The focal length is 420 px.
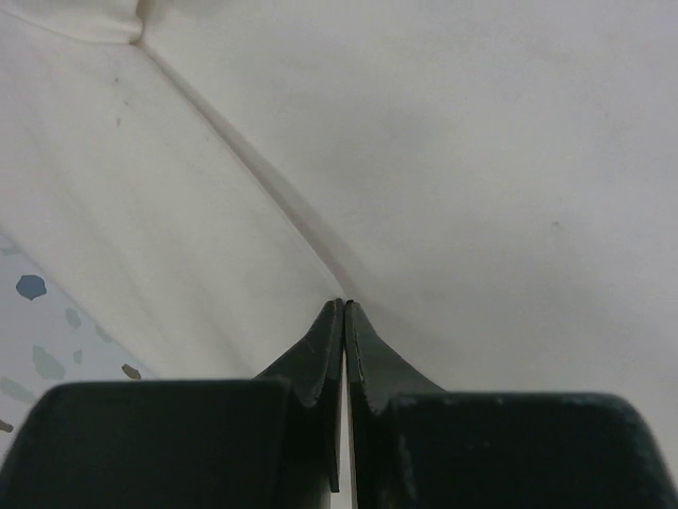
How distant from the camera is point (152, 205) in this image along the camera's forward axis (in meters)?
0.17

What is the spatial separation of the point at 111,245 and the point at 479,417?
6.88 inches

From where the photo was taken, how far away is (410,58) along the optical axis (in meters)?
0.14

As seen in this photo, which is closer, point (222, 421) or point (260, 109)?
point (222, 421)

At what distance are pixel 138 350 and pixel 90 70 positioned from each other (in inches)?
4.51

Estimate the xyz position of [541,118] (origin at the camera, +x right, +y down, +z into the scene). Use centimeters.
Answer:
(6.7, -4.9, 14.2)

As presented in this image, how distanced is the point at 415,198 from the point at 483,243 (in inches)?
1.20

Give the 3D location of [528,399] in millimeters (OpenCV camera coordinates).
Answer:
(14, 11, 33)

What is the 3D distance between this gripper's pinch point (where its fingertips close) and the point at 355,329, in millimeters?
38

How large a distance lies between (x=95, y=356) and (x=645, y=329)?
0.24 metres

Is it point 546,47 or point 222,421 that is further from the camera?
point 546,47

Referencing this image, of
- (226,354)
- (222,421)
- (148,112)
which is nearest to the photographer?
(222,421)

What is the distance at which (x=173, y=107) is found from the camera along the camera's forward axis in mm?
156

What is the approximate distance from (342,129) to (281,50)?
0.116 ft

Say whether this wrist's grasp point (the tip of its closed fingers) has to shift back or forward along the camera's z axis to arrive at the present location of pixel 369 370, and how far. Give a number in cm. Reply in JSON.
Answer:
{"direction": "back", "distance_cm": 6.5}

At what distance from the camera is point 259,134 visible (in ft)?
0.52

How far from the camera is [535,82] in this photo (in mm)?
139

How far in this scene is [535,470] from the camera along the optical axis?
0.097 ft

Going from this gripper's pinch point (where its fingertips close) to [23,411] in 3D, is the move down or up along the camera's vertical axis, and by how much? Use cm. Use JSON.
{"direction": "down", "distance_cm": 6.0}

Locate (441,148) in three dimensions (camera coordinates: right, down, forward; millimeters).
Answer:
(34, -40, 150)

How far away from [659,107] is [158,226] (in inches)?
7.33

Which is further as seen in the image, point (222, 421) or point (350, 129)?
point (350, 129)

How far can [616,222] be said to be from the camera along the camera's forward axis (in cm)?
14.8

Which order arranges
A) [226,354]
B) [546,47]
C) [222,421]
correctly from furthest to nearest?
1. [226,354]
2. [546,47]
3. [222,421]

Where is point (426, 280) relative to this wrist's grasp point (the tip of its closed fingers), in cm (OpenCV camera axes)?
(3.2, -1.0, 1.4)

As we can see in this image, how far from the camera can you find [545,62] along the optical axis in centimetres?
13.7

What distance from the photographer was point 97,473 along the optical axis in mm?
30
